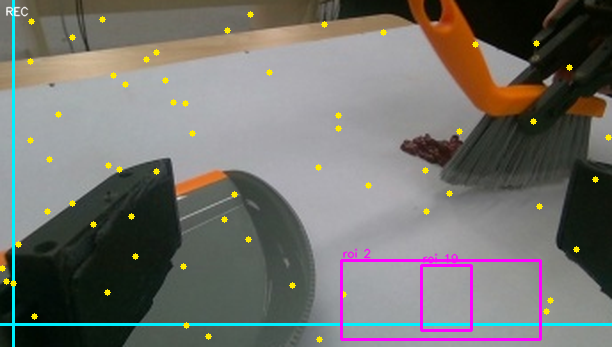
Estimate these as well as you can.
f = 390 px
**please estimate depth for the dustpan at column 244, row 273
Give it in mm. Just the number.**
218

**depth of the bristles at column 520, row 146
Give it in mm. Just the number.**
280

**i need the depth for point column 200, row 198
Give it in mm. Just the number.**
255

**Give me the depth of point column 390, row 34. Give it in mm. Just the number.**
586

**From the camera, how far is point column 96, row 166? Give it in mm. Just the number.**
272

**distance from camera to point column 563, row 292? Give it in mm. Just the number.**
235

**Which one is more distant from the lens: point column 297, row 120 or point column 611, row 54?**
point column 297, row 120

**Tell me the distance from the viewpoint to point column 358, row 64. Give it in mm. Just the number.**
475

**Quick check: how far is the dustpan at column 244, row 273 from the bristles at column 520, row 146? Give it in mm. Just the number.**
218

